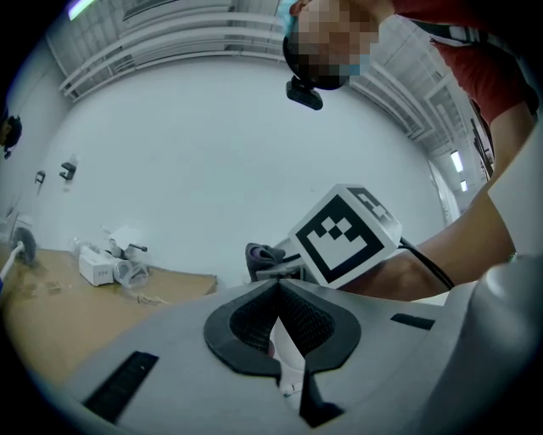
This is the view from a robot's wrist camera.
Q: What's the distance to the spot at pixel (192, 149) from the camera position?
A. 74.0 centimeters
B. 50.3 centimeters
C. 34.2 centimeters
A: B
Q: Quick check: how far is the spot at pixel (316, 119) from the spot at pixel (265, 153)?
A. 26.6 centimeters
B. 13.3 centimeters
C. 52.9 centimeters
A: C
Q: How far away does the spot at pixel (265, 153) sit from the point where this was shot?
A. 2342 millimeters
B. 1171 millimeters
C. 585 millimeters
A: C
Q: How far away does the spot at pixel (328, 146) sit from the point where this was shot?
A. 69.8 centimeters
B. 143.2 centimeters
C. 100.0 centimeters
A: A
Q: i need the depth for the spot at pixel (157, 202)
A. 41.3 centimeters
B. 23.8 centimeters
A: A
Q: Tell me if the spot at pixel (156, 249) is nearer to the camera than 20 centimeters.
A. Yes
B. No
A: B
